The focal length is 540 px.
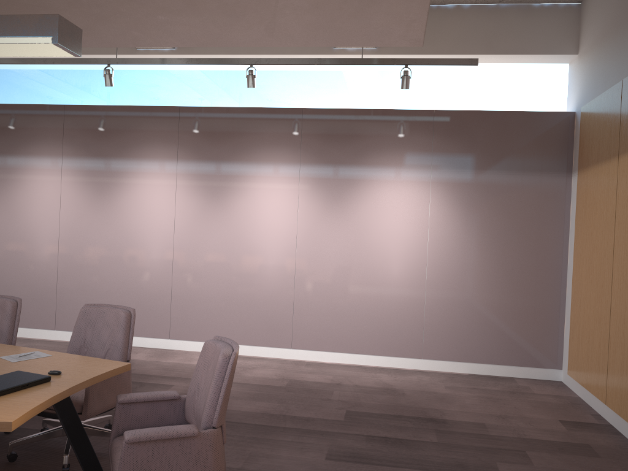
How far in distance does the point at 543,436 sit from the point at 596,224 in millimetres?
2159

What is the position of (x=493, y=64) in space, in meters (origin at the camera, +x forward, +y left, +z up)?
(6.56, -2.16, 2.06)

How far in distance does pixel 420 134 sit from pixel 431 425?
3.33m

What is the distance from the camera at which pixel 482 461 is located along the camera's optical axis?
3.83 meters

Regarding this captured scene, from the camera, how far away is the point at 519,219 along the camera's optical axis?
620cm

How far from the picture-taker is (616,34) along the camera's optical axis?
506cm

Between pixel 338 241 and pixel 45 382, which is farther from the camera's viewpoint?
pixel 338 241

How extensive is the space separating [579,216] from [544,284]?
861 mm

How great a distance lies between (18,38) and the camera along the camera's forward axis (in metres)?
2.60

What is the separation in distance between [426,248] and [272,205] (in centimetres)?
191

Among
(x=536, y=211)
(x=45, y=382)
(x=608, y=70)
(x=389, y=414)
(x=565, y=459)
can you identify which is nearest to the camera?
(x=45, y=382)

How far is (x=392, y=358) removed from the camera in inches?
253

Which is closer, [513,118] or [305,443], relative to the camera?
[305,443]

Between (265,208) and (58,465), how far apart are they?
3.78 metres

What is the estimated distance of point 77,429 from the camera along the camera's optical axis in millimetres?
3042

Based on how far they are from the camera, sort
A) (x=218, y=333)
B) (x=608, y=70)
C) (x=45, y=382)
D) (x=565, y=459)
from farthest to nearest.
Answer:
(x=218, y=333), (x=608, y=70), (x=565, y=459), (x=45, y=382)

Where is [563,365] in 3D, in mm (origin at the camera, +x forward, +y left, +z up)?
(6097, -2802, -1461)

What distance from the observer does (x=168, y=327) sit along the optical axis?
22.3ft

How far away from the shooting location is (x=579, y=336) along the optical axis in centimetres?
563

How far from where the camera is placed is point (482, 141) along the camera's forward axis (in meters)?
6.26

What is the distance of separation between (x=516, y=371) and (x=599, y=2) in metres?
4.02

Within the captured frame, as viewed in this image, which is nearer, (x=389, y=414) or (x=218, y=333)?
(x=389, y=414)

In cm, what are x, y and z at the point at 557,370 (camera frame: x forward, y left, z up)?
(616, -275, -153)
